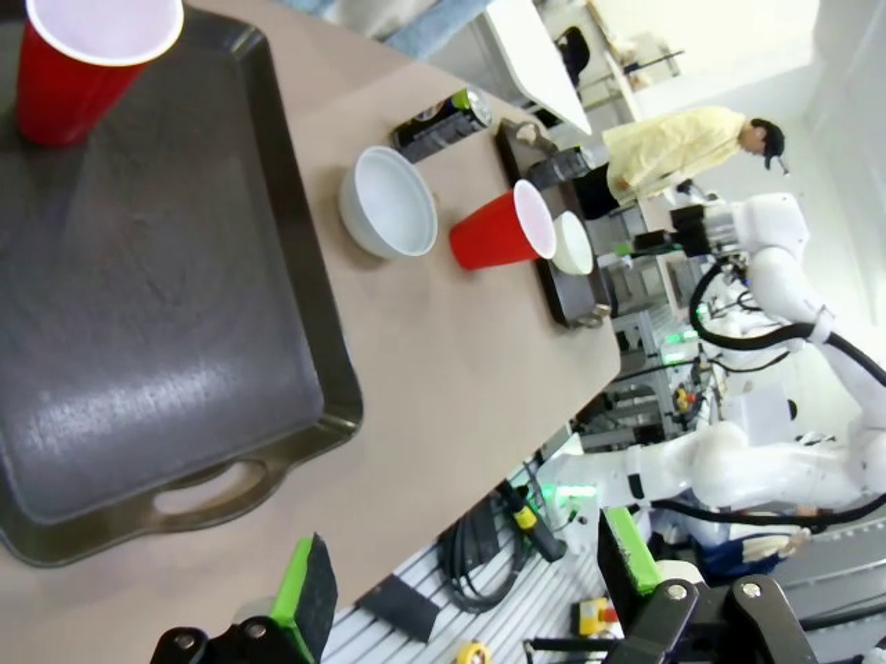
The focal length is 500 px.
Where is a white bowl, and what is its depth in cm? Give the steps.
Position in the image: (385, 204)
Edges: (358, 159), (416, 255)
Apparent span = √((416 - 358)² + (255 - 159)²) = 112 px
Real span ≈ 10.7 cm
Depth = focal length · real span / apparent span = 500 · 10.7 / 112 = 47.8 cm
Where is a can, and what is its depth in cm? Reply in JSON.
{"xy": [463, 114], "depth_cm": 46.1}
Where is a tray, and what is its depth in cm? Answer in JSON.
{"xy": [173, 352], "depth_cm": 30.0}
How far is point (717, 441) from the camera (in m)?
0.794
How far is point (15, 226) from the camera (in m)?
0.215
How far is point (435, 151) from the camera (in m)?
0.507
